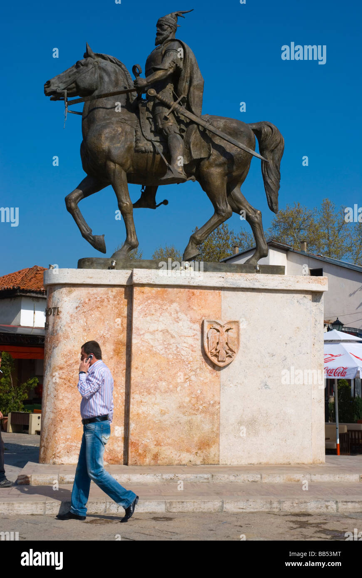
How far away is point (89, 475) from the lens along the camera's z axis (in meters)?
6.09

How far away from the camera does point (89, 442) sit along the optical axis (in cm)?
617

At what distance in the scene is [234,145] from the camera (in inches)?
386

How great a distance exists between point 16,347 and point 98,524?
16.8m

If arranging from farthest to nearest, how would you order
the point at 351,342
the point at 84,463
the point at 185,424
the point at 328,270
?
the point at 328,270 > the point at 351,342 > the point at 185,424 > the point at 84,463

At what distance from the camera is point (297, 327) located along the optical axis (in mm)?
9219

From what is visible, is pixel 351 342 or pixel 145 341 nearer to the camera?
pixel 145 341

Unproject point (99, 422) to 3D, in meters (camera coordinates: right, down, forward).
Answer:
(-0.80, 1.32, 6.23)

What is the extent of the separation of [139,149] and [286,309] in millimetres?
3226

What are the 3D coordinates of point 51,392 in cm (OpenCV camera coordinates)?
(-177, 142, 866)

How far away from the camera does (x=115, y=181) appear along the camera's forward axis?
9359 millimetres

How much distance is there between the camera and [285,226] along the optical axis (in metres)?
42.7

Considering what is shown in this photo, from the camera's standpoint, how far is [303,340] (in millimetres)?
9195

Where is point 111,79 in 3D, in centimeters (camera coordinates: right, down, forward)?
(-106, -320, 962)

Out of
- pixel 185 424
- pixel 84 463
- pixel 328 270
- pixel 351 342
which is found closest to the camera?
pixel 84 463

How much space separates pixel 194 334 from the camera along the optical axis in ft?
29.2

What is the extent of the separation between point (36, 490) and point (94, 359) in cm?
199

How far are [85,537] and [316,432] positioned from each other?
4.54 meters

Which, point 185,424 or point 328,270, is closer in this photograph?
point 185,424

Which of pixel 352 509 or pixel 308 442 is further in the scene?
pixel 308 442

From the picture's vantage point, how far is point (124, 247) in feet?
31.3

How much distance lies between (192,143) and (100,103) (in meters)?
1.51

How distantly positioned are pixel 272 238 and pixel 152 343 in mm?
34213
